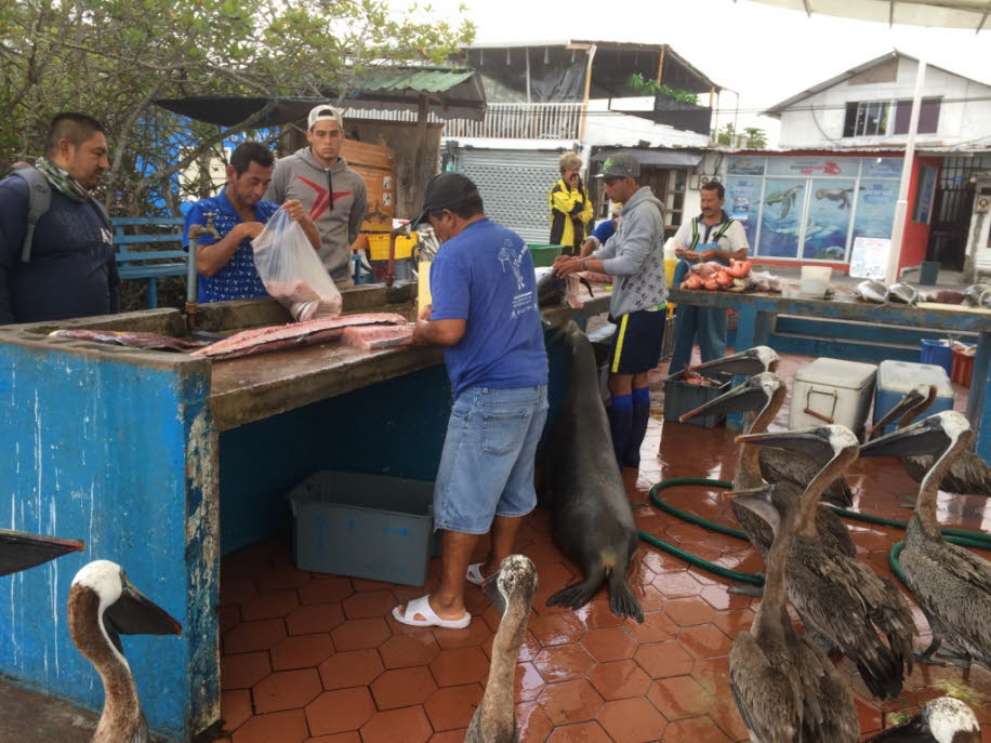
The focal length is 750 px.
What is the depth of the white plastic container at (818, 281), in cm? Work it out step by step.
Endpoints: (799, 280), (831, 280)
Real span ≈ 28.4 cm
Apparent span = 831 − 799 = 32 px
Distance = focal length × real span ÷ apparent span = 750 × 28.4 ÷ 32 = 665.6 cm
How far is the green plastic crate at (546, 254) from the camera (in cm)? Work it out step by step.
Endpoints: (528, 248), (561, 248)
Real span ≈ 28.7 cm
Apparent span = 561 − 528 = 33 px
Distance = focal length × real span ÷ apparent span = 750 × 28.7 ÷ 33 = 652.3 cm
